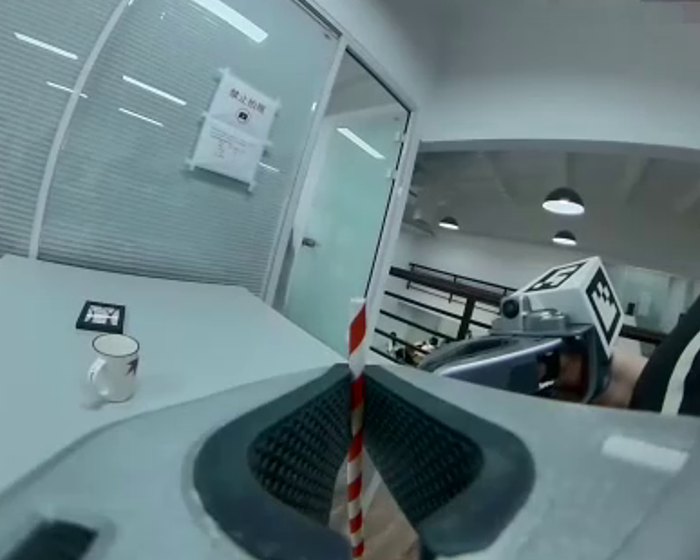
**Question:** 6.9 m: is point x=601, y=197 farther than that from the camera? Return a boolean.
**Answer:** False

**Question:** Say which is nearer to the lens: point x=491, y=161 or point x=321, y=80.
**Answer:** Point x=321, y=80.

**Question:** Compare the depth of point x=151, y=367 and point x=357, y=136; which is closer to the camera?
**Answer:** Point x=151, y=367.

